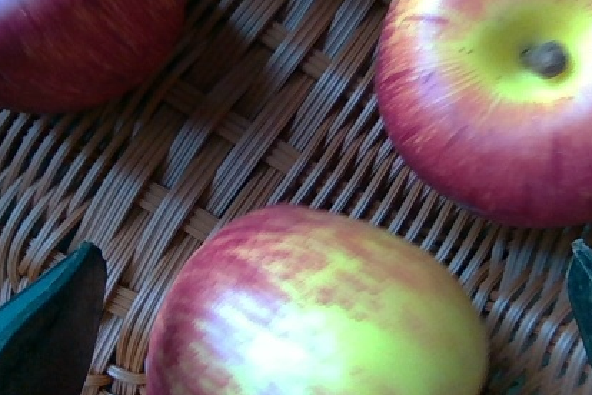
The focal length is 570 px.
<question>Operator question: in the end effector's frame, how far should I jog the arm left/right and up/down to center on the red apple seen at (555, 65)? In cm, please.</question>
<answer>right 4.4, then up 2.8</answer>
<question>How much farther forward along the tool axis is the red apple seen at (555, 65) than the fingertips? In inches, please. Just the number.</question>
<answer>1.0</answer>
